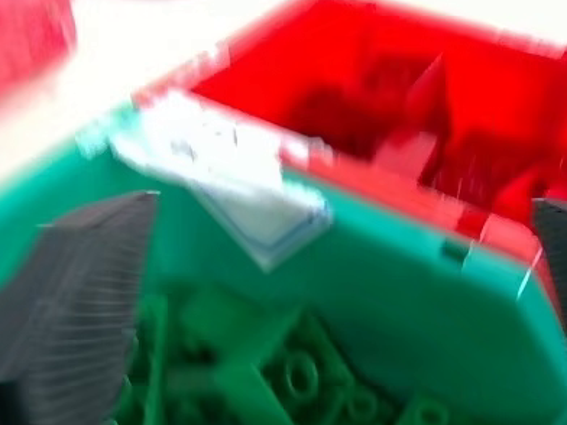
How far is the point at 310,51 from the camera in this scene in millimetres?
266

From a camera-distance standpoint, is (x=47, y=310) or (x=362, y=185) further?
(x=362, y=185)

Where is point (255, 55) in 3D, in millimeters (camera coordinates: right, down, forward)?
(-12, -66, 236)

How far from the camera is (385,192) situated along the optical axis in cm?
16.1

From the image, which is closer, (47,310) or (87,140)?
(47,310)

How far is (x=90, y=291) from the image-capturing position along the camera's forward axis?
0.238 feet

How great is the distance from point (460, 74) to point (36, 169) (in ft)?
0.573

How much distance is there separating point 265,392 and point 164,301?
0.161ft

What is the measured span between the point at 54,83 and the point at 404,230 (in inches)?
11.47

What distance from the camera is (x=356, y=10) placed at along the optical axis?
0.843ft

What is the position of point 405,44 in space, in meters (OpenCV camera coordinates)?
(0.055, -0.076, 0.252)

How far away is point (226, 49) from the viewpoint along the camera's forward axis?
228mm

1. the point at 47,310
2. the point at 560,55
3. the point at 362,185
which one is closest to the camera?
the point at 47,310

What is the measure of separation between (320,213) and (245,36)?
106 millimetres

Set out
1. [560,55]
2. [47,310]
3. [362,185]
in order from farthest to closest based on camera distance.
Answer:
[560,55] > [362,185] > [47,310]

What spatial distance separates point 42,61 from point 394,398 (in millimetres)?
280

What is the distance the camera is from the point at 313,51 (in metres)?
0.268

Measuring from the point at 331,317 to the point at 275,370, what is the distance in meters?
0.025

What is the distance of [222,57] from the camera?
0.225 metres

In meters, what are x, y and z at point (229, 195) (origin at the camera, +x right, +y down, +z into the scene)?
(-0.017, -0.005, 0.180)

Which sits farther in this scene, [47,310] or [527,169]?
[527,169]

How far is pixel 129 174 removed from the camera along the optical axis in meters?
0.186

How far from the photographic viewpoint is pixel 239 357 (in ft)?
0.600
